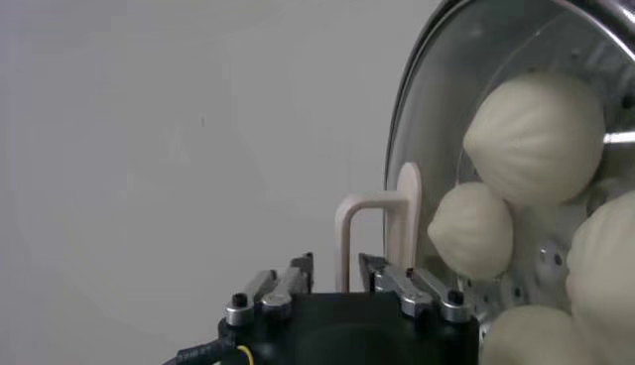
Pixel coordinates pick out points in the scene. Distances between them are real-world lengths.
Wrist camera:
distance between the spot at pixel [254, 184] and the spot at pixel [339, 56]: 9.0 inches
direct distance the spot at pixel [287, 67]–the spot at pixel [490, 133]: 14.1 inches
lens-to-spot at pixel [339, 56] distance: 18.7 inches
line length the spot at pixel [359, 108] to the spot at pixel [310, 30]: 5.2 inches
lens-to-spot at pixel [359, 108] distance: 19.2 inches
